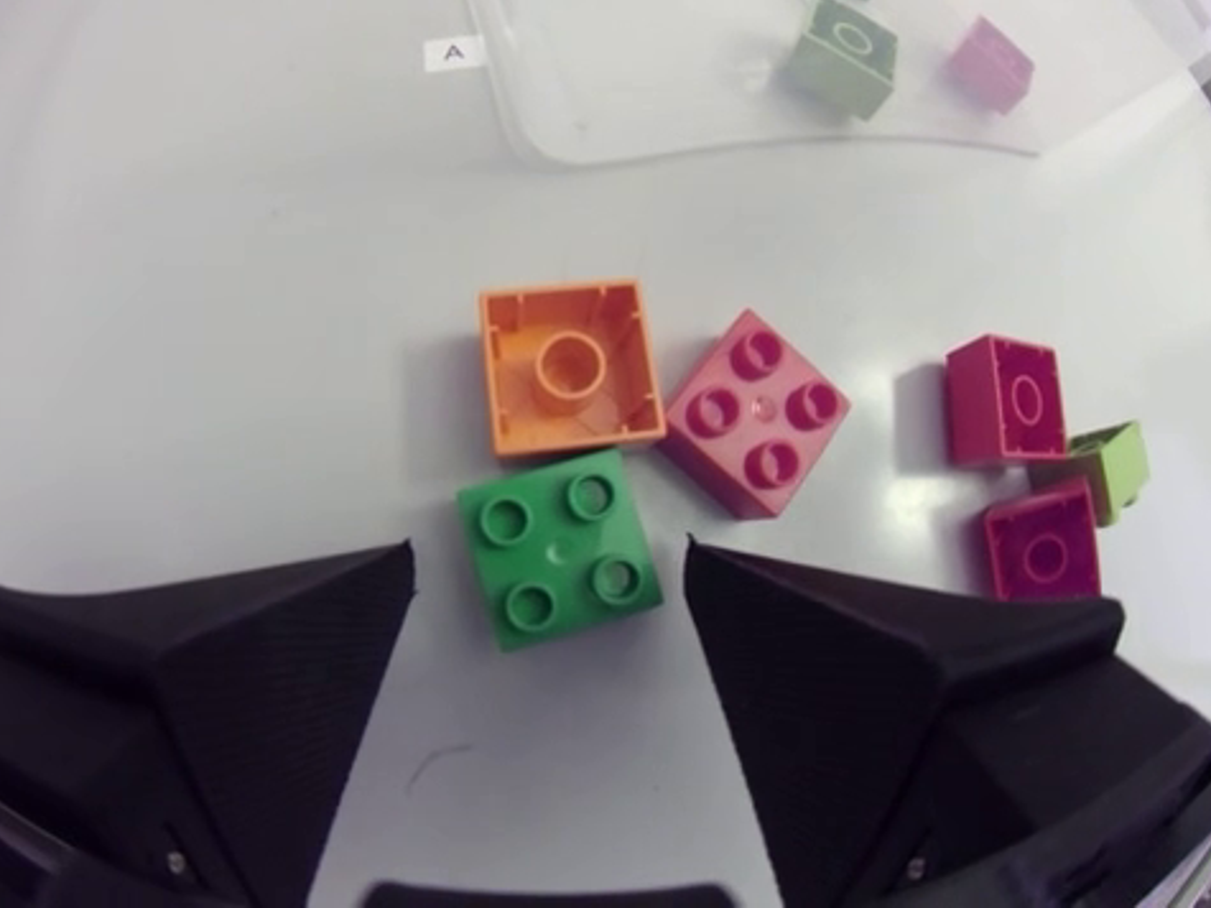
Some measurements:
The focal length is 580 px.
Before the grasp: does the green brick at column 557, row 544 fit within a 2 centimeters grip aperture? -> no
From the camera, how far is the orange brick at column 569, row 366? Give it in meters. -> approx. 0.112 meters
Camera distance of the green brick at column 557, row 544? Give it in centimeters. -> approx. 10.2 centimeters
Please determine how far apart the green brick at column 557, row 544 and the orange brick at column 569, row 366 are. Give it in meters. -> approx. 0.034 meters
